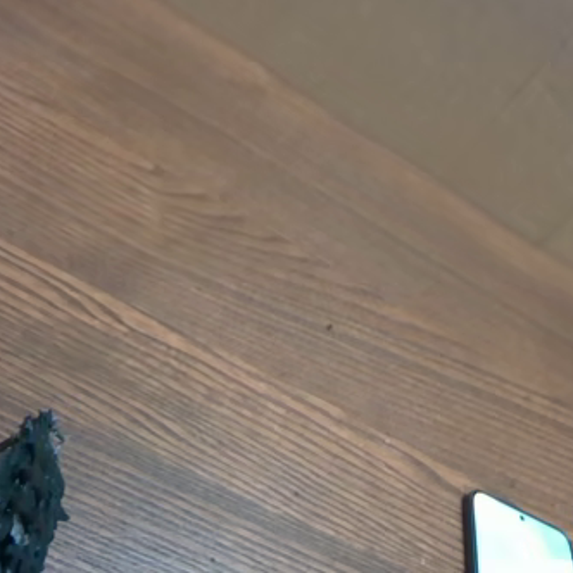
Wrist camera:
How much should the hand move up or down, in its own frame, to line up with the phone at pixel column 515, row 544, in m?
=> down: 0.207 m
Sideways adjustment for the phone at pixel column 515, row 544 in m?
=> right: 0.104 m
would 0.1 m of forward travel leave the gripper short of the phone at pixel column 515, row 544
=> yes
